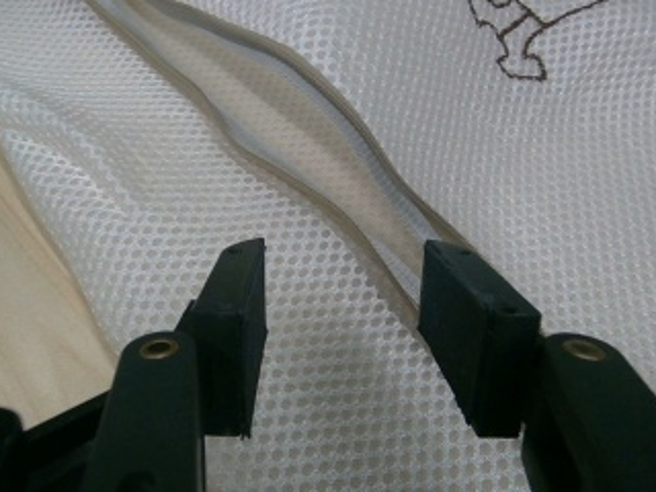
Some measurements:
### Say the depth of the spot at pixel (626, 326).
Roughly 5.5 in from the viewpoint.

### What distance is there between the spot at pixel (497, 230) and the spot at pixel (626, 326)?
~1.9 in

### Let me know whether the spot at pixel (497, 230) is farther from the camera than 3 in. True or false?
true

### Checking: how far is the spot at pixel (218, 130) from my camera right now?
Close to 6.3 in.

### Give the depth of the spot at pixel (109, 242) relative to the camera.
The camera is 5.2 in from the spot at pixel (109, 242).

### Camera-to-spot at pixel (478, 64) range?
About 6.8 in from the camera.

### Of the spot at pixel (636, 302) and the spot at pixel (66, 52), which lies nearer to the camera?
The spot at pixel (636, 302) is closer.

